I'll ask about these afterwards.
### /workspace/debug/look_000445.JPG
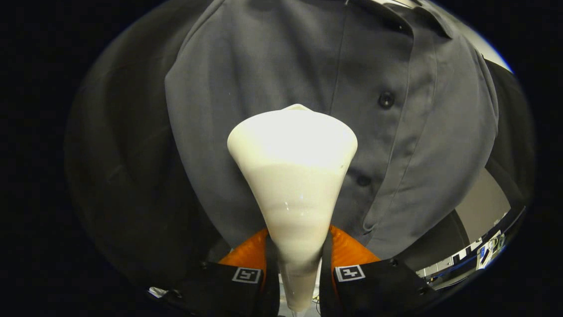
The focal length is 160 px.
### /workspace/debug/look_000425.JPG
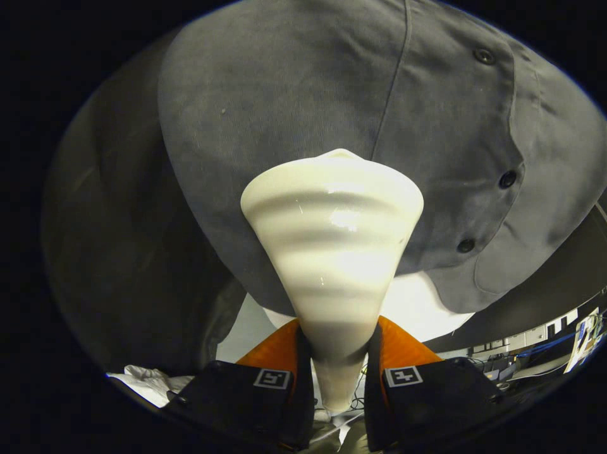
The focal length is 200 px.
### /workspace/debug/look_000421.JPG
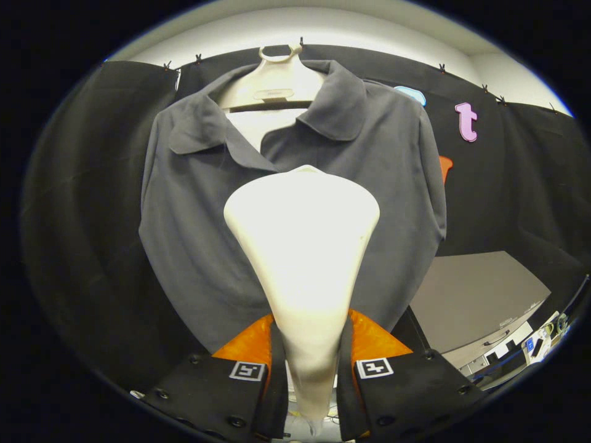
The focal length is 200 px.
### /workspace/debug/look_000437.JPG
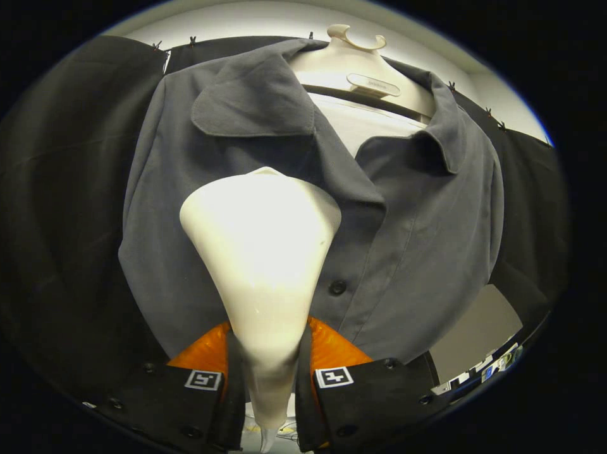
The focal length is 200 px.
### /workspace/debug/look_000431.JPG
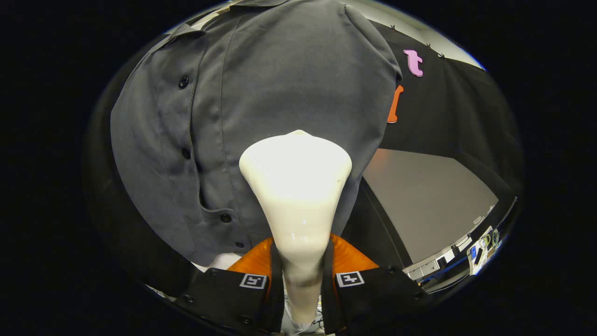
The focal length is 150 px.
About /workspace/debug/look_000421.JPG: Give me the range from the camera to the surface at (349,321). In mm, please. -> It's roughly 111 millimetres from the lens.
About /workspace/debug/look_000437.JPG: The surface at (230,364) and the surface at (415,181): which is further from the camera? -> That's the surface at (415,181).
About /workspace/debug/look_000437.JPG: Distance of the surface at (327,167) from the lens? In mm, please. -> 150 millimetres, roughly.
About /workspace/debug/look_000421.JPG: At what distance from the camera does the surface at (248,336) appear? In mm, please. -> Close to 96 millimetres.
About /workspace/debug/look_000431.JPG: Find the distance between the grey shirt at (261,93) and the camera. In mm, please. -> 115 millimetres from the camera.
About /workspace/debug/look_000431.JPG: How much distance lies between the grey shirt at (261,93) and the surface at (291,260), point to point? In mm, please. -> About 164 millimetres, straight-line.
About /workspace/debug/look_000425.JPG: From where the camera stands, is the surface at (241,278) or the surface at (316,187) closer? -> The nearer one is the surface at (316,187).
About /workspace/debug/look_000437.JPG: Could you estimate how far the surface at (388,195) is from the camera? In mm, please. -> About 193 millimetres.
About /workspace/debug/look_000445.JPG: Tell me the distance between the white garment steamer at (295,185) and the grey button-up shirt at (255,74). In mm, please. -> Roughly 136 millimetres.
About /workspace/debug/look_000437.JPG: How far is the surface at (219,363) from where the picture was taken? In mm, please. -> Close to 72 millimetres.
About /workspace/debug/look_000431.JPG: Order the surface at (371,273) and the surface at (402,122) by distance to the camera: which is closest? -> The surface at (371,273) sits closer.
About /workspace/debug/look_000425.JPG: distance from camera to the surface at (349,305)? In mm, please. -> About 101 millimetres from the camera.
